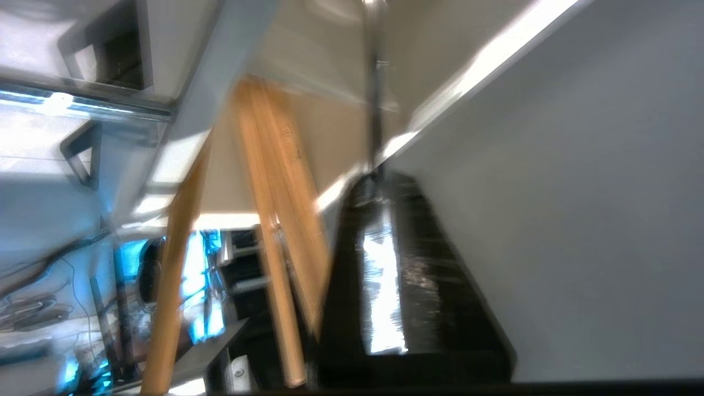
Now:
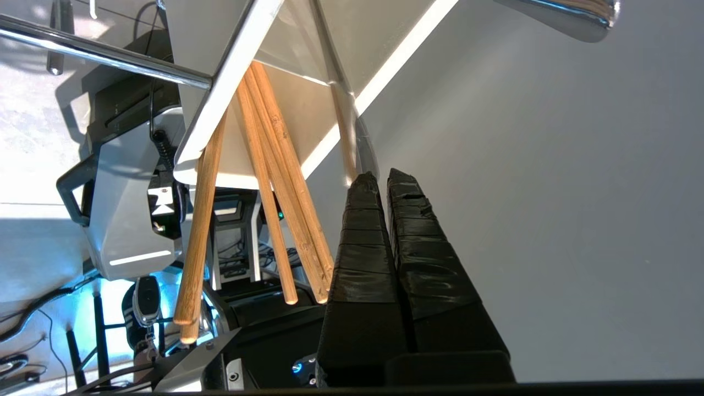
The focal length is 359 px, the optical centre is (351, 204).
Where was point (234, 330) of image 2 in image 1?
[238, 323]
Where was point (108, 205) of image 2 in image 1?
[115, 172]
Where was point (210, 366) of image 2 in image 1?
[216, 361]
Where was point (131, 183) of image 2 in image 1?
[137, 150]
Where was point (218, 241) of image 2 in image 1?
hidden
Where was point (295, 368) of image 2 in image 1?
hidden
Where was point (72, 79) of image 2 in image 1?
[74, 29]
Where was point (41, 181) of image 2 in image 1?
[51, 136]
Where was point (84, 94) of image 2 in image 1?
[88, 47]
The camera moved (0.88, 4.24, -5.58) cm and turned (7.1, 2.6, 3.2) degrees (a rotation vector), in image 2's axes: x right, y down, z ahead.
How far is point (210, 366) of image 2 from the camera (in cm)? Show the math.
Match in image 1: (216, 361)
Lens distortion: small
With the camera's turn undone = (216, 361) rotated by (-7.1, -2.6, -3.2) degrees = (198, 430)
Shift in y = 430 - 366 = 64 px
Pixels from centre = 430 - 204 = 226 px
Depth = (focal length * move down - pixels from centre * move ahead) / shift = (359 * 4.24 - 226 * (-5.58)) / 64 = (1522.16 - (-1261.08)) / 64 = 2783.24 / 64 = 43.5 cm
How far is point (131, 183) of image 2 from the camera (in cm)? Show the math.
Match in image 1: (137, 150)
Lens distortion: small
With the camera's turn undone = (137, 150) rotated by (-7.1, -2.6, -3.2) degrees = (115, 207)
Shift in y = 207 - 183 = 24 px
Pixels from centre = 207 - 204 = 3 px
Depth = (focal length * move down - pixels from centre * move ahead) / shift = (359 * 4.24 - 3 * (-5.58)) / 24 = (1522.16 - (-16.74)) / 24 = 1538.9 / 24 = 64.1 cm
